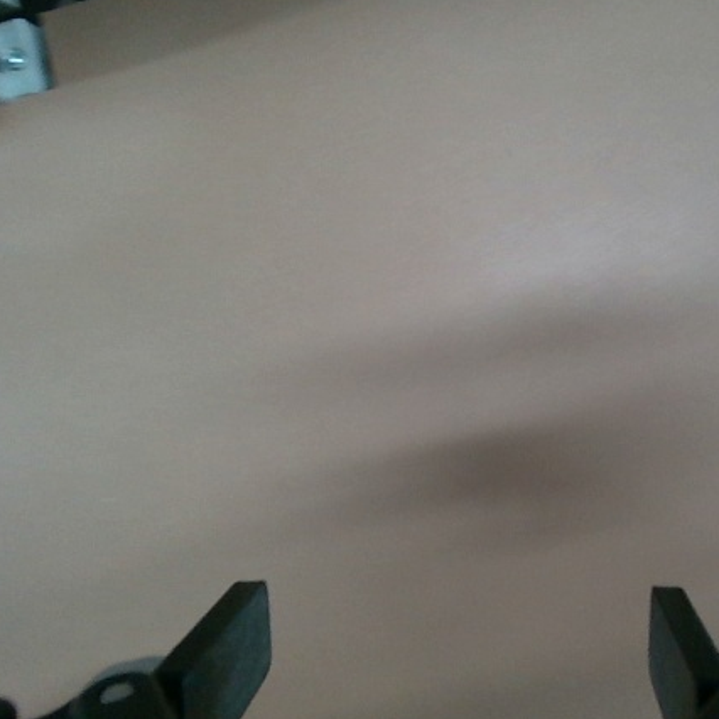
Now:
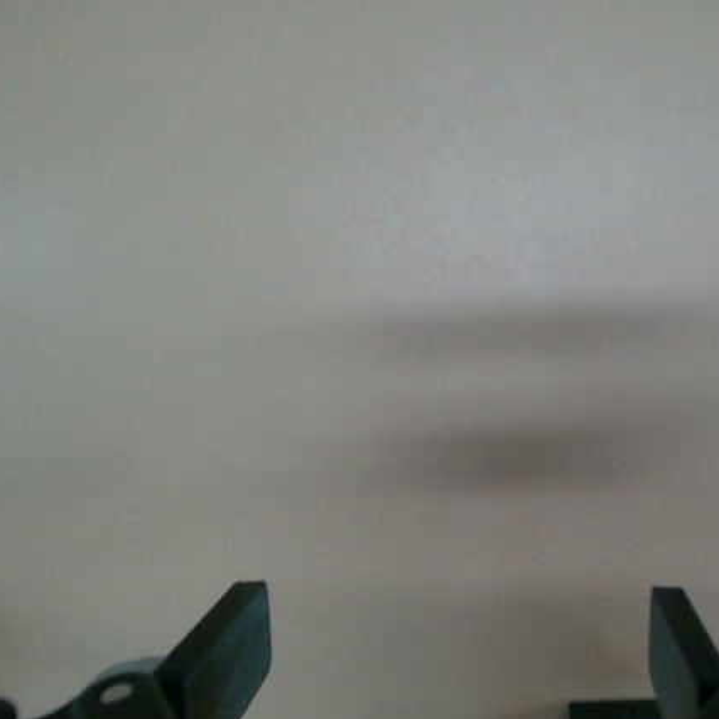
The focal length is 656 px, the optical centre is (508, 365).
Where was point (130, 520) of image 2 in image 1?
[505, 679]
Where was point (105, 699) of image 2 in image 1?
on the gripper
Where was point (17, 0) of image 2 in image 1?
[312, 118]
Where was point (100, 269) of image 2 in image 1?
[436, 395]
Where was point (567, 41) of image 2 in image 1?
out of view
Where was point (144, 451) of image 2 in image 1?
[512, 596]
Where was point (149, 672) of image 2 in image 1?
on the gripper
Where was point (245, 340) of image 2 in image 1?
[617, 444]
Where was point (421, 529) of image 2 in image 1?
out of view
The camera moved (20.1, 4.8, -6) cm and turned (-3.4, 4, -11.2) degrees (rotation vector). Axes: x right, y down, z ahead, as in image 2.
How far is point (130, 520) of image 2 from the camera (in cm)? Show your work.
Same point in image 1: (505, 679)
Lens distortion: small
Without the rotation = (505, 679) rotated by (3.4, -4, 11.2) degrees = (404, 624)
Shift in x = 404 − 130 = 274 px
Pixels from centre = 404 − 508 = -104 px
Depth = (focal length × move right − pixels from centre × move ahead) / shift = (656 × 20.1 − (-104) × (-6)) / 274 = (13185.6 − 624) / 274 = 12561.6 / 274 = 45.8 cm
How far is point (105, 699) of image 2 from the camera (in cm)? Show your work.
Same point in image 1: it moves with the camera, so can't triangulate
Depth ≈ 10.3 cm
